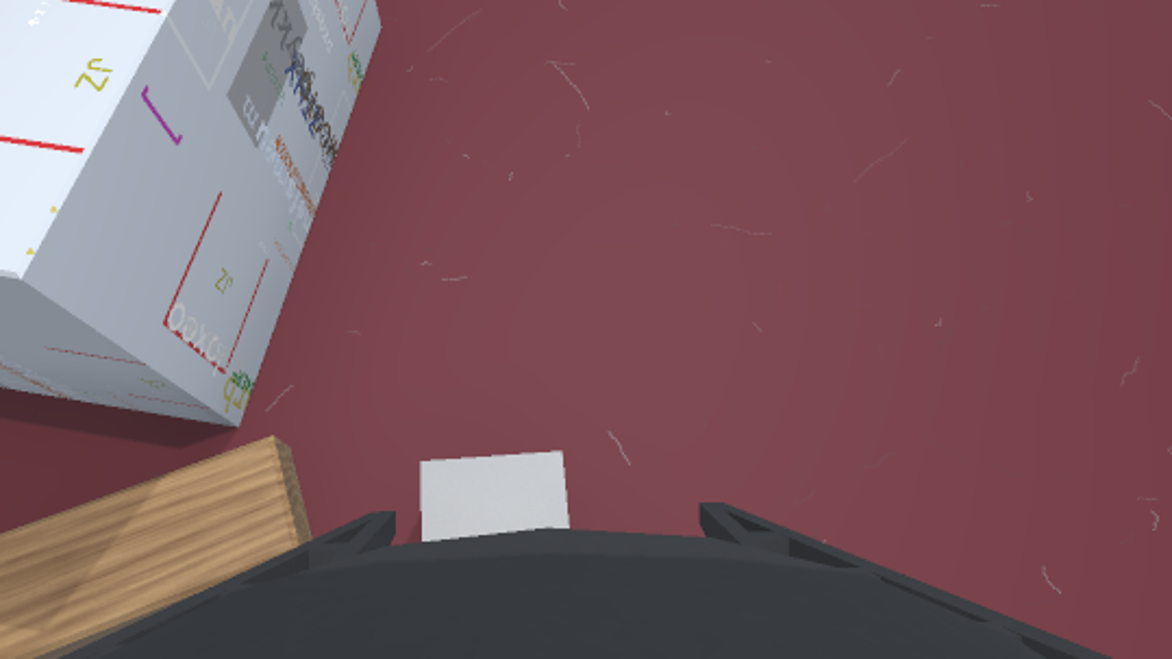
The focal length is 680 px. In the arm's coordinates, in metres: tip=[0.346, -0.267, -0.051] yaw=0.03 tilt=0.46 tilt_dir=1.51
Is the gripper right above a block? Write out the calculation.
Block: at (492, 494)
Spot straight below the gripper: (544, 527)
Offset right in the image ≈ -0.012 m
Offset up in the image ≈ 0.007 m
Image right, in the arm's axes = (cos(yaw), sin(yaw)) = (cos(0.03), sin(0.03)) = (1.000, 0.030)
Image up, in the arm's axes = (-sin(yaw), cos(yaw)) = (-0.030, 1.000)
Move = offset right · image right + offset up · image up = -0.012 · (1.000, 0.030) + 0.007 · (-0.030, 1.000) = (-0.012, 0.007) m
Target = tip + move = (0.346, -0.267) + (-0.012, 0.007) = (0.334, -0.260) m
Distance to move = √((-0.012)² + 0.007²) = 0.014 m
Lined up (within 0.02 m)? 0.014 < 0.02, so yes
